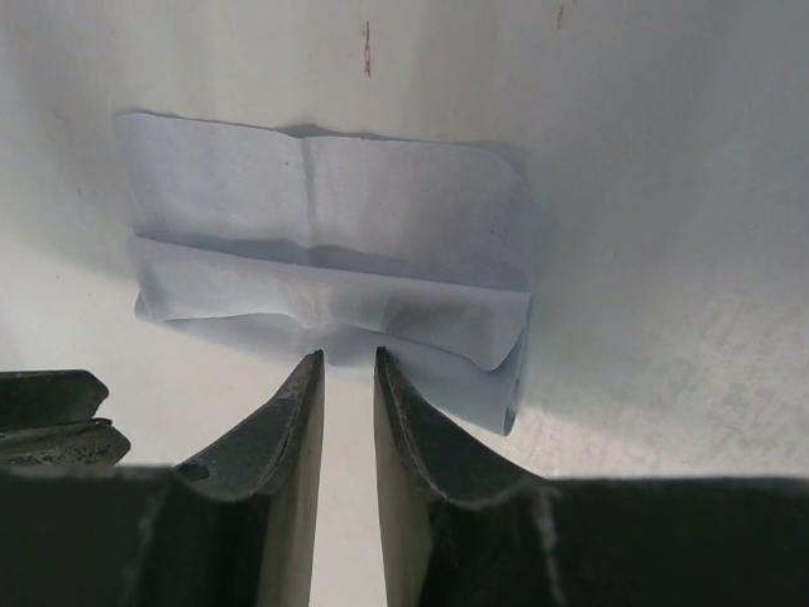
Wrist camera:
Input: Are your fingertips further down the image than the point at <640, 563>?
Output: No.
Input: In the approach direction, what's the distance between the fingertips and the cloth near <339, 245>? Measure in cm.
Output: Roughly 2 cm ahead of the tips.
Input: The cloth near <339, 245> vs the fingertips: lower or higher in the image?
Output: The cloth near <339, 245> is higher in the image.
